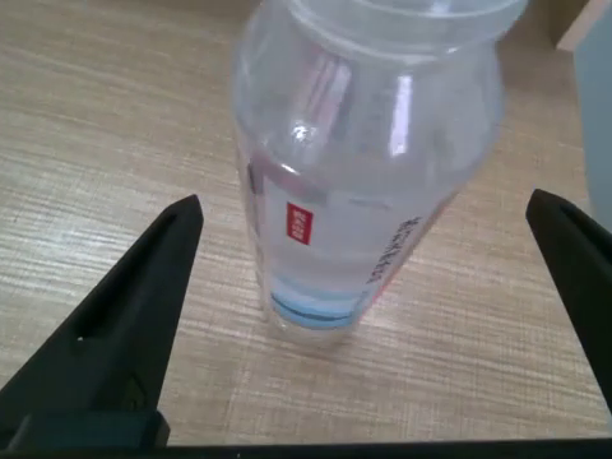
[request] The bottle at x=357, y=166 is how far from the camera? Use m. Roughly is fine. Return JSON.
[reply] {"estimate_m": 0.08}
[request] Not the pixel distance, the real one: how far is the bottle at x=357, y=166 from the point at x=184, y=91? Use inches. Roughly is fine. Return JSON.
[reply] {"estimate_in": 9}
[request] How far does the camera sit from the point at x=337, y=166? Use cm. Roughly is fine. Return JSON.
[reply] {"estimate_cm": 8}
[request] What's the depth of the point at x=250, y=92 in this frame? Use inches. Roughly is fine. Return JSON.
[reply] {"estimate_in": 3}
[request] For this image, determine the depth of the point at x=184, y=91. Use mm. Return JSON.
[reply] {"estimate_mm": 279}
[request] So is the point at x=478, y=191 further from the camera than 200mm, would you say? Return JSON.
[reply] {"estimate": true}
